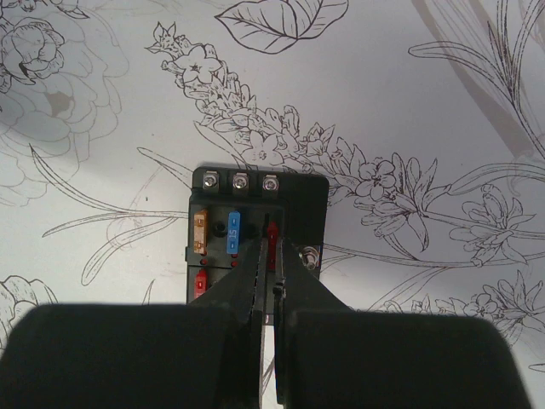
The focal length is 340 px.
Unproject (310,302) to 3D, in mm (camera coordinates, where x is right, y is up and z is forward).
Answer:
(8, -23, 79)

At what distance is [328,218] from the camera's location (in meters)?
0.181

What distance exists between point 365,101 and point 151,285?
0.153 m

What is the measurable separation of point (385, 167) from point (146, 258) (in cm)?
13.9

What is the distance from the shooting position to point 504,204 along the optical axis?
0.596 feet

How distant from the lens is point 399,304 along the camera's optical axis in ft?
0.627

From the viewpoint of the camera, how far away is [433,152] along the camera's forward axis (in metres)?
0.176

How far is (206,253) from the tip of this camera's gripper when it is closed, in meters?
0.033

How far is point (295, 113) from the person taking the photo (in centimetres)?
17.1

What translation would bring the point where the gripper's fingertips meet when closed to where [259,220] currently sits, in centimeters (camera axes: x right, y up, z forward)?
(-0.2, 1.1, 1.5)

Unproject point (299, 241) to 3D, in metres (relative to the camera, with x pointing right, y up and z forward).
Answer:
(0.012, -0.018, 0.173)

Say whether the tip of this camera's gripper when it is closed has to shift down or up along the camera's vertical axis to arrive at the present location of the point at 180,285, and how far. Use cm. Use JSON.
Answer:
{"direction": "down", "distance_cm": 2.6}

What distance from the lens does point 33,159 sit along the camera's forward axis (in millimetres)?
173

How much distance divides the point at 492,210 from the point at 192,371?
199 mm

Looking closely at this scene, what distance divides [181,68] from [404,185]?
13.0 cm

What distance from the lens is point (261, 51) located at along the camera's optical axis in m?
0.166

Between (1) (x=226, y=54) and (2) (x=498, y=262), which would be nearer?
(1) (x=226, y=54)

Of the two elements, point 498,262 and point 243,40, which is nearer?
point 243,40

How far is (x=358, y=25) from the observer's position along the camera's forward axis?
6.46 inches

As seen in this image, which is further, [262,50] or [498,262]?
[498,262]

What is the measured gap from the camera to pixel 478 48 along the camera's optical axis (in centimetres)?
16.7

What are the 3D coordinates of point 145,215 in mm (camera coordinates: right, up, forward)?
(-70, -5, 179)

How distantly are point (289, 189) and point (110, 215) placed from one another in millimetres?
97

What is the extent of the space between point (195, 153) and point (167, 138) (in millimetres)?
16

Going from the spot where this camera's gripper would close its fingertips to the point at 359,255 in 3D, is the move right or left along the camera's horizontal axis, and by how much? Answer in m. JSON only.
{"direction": "right", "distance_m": 0.053}
